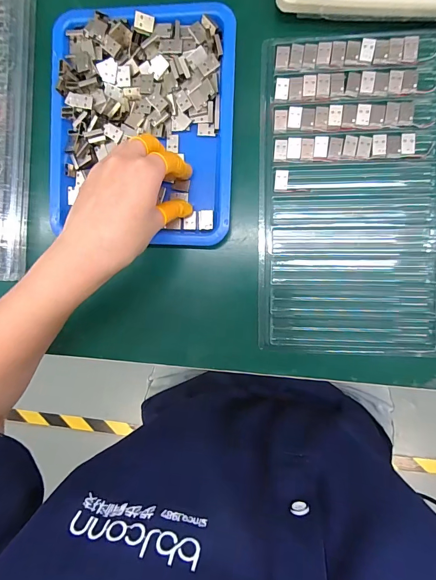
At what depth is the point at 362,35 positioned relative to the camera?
30.4cm

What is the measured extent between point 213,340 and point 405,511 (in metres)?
0.194

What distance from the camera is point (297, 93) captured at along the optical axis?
1.022ft

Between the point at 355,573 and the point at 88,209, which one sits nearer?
the point at 355,573

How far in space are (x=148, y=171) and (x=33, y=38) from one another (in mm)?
237

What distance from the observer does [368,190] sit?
12.51 inches

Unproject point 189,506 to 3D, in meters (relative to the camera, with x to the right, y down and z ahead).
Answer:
(-0.017, 0.128, 0.207)

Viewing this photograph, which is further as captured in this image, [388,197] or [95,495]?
[388,197]

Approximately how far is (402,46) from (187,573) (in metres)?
0.420

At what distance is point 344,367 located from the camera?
329mm

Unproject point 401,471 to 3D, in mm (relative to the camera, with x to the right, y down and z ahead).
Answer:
(560, 553, 1083)

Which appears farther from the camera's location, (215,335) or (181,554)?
(215,335)

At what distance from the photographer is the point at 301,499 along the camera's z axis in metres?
0.216

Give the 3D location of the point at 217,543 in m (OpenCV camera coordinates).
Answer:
(-0.001, 0.135, 0.187)

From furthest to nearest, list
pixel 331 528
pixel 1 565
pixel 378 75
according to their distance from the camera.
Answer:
1. pixel 378 75
2. pixel 331 528
3. pixel 1 565

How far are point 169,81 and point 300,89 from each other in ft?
0.403

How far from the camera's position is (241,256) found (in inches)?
13.21

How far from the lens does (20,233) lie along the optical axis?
1.119 ft

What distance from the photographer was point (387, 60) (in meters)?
0.303

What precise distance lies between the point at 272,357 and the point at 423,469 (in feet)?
3.286

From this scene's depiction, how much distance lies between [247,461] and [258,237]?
0.193m

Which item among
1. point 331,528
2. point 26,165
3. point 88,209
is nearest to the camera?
point 331,528

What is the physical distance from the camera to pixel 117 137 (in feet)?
1.047
